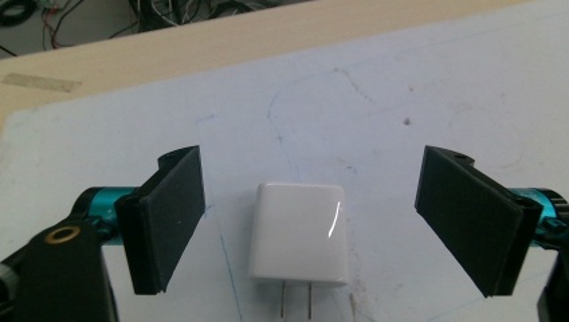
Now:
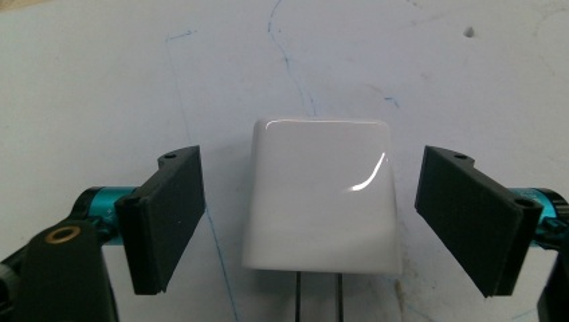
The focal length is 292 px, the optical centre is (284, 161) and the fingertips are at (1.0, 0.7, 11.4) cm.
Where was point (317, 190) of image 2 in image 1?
[297, 229]
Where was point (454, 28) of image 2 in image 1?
[396, 118]
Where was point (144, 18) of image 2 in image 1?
[181, 104]
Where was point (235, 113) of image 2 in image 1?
[244, 174]
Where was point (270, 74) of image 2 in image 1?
[268, 148]
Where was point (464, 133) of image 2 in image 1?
[401, 193]
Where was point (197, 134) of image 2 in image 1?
[216, 188]
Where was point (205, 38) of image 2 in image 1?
[224, 120]
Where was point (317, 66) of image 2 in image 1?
[301, 143]
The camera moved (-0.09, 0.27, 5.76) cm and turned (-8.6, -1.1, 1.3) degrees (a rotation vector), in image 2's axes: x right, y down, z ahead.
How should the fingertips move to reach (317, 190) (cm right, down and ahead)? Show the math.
Same point in image 1: (297, 229)
Lens distortion: small
With the camera's turn undone = (297, 229) rotated by (8.6, 1.1, -1.3) degrees = (303, 184)
Disparity in x = 303 - 317 = -14 px
Pixels from centre = 303 - 284 = 19 px
Depth = (focal length × move right - pixels from centre × move ahead) / disparity = (292 × (-0.09) - 19 × 5.76) / (-14) = (-26.28 - 109.44) / (-14) = -135.72 / (-14) = 9.7 cm
Right of the camera = (x - centre x) × depth / focal length = (317 - 284) × 9.7 / 292 = 1.1 cm
Down from the camera = (y - centre y) × depth / focal length = (190 - 161) × 9.7 / 292 = 1.0 cm
From the fingertips = (right, down, depth) - fingertips = (1.1, 1.0, 9.7) - (1.0, 0.7, 11.4) = (0.1, 0.3, -1.7) cm
If I closed now, would that point be between the fingertips? yes
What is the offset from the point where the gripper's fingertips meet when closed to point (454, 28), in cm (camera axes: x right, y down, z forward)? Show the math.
Same point in image 1: (396, 118)
Lens distortion: small
With the camera's turn undone = (396, 118) rotated by (8.6, 1.1, -1.3) degrees = (405, 69)
Disparity in x = 405 - 454 = -49 px
Pixels from centre = 405 - 284 = 121 px
Depth = (focal length × move right - pixels from centre × move ahead) / disparity = (292 × (-0.09) - 121 × 5.76) / (-49) = (-26.28 - 696.96) / (-49) = -723.24 / (-49) = 14.8 cm
Right of the camera = (x - centre x) × depth / focal length = (454 - 284) × 14.8 / 292 = 8.6 cm
Down from the camera = (y - centre y) × depth / focal length = (28 - 161) × 14.8 / 292 = -6.7 cm
From the fingertips = (right, down, depth) - fingertips = (8.6, -6.7, 14.8) - (1.0, 0.7, 11.4) = (7.6, -7.4, 3.4) cm
If I closed now, would that point be between the fingertips? no
